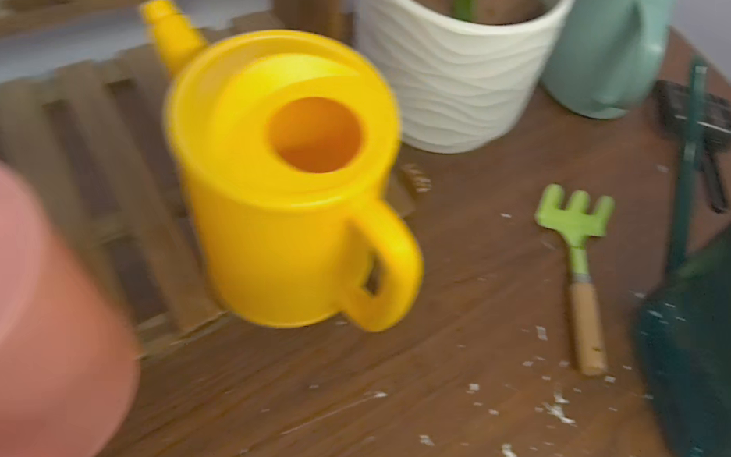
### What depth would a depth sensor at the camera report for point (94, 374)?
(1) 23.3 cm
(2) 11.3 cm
(1)

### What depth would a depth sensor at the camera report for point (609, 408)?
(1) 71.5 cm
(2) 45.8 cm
(2)

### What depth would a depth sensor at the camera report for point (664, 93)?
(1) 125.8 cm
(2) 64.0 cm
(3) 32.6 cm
(2)

